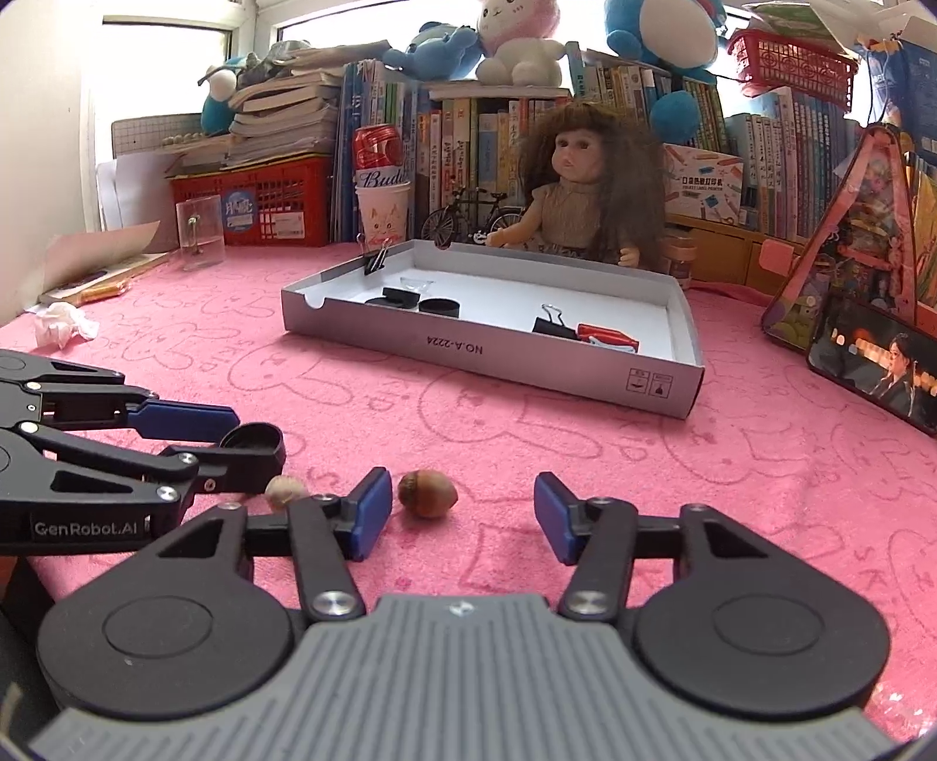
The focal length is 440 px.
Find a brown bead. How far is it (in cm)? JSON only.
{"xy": [427, 492], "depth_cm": 16.6}
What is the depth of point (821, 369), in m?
0.30
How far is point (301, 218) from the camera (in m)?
0.64
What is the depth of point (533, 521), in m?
0.17
